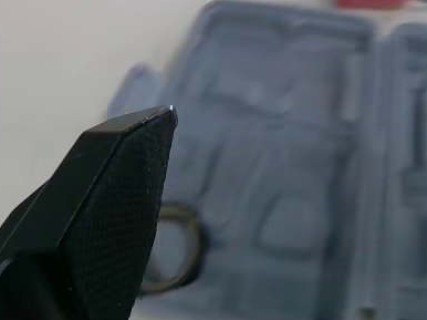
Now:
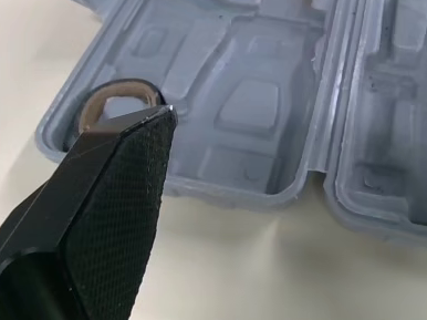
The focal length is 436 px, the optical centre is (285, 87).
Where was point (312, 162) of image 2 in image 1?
[360, 294]
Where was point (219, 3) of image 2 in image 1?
[248, 110]
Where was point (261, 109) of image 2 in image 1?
[299, 229]
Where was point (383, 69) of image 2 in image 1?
[415, 180]
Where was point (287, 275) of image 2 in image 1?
out of view
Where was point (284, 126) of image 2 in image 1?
[324, 248]
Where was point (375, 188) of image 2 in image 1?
[420, 317]
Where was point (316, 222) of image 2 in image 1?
out of view
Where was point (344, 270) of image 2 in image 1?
out of view
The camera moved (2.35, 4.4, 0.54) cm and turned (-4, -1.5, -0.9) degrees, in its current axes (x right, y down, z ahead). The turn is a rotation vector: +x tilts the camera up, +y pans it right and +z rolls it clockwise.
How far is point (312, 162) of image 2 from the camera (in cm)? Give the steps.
Match in image 1: (360, 294)
Lens distortion: small
Corrected for the turn = (360, 294) rotated by (4, 1.5, 0.9) degrees = (366, 260)
Shift in y = 260 - 162 = 98 px
Pixels from centre = 260 - 87 = 173 px
Depth = (focal length * move down - pixels from centre * move ahead) / shift = (436 * 4.4 - 173 * 0.54) / 98 = (1918.4 - 93.42) / 98 = 1824.98 / 98 = 18.6 cm
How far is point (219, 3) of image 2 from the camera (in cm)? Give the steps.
Match in image 1: (248, 110)
Lens distortion: small
Corrected for the turn = (248, 110) rotated by (4, 1.5, 0.9) degrees = (259, 79)
Shift in y = 79 - 3 = 76 px
Pixels from centre = 79 - 87 = -8 px
Depth = (focal length * move down - pixels from centre * move ahead) / shift = (436 * 4.4 - (-8) * 0.54) / 76 = (1918.4 - (-4.32)) / 76 = 1922.72 / 76 = 25.3 cm
